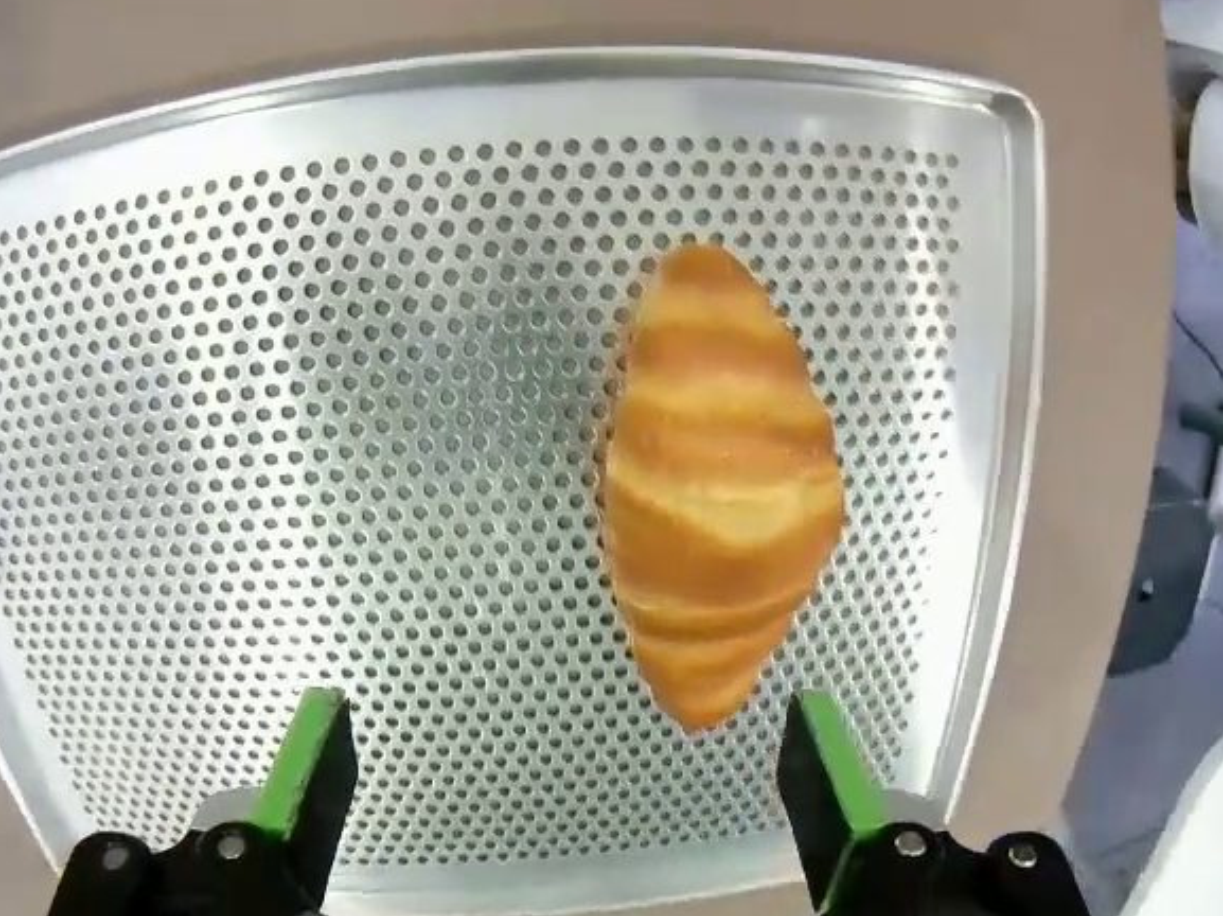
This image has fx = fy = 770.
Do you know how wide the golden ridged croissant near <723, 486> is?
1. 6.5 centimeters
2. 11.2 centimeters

1

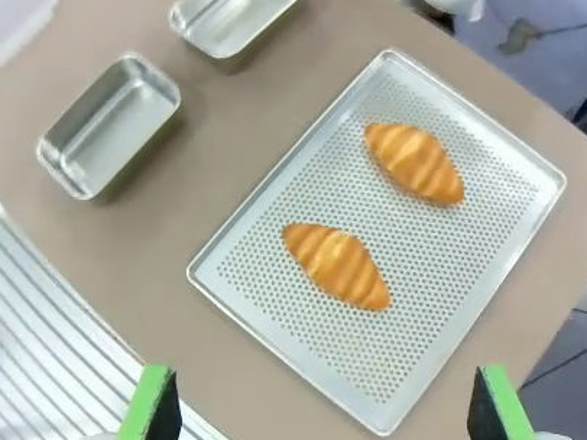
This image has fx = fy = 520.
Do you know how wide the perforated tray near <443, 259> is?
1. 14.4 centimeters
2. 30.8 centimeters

2

